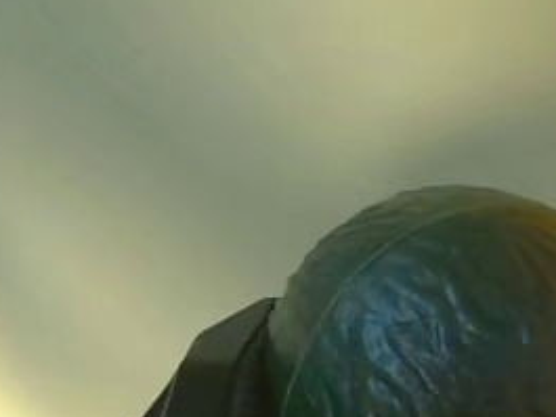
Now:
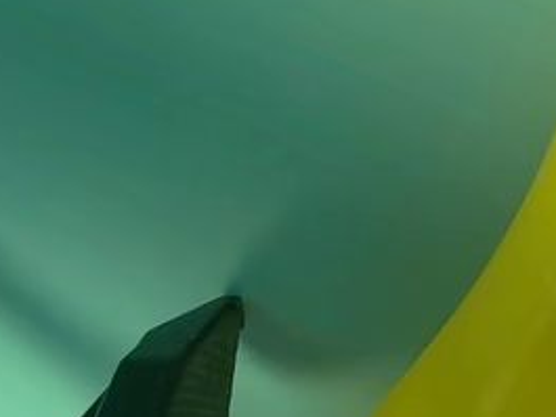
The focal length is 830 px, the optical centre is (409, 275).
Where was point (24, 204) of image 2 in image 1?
[61, 72]
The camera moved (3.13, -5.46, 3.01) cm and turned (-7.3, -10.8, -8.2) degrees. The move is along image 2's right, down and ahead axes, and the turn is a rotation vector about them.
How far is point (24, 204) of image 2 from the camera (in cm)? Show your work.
Same point in image 1: (61, 72)
Lens distortion: small
Corrected for the turn = (61, 72) rotated by (7.3, 10.8, 8.2) degrees = (261, -66)
Parallax in y = -66 − 204 = -270 px
Pixels from centre = -66 − 275 = -341 px
Depth = (focal length × move down − pixels from centre × move ahead) / parallax = (830 × (-5.46) − (-341) × 3.01) / (-270) = (-4531.8 − (-1026.41)) / (-270) = -3505.39 / (-270) = 13.0 cm
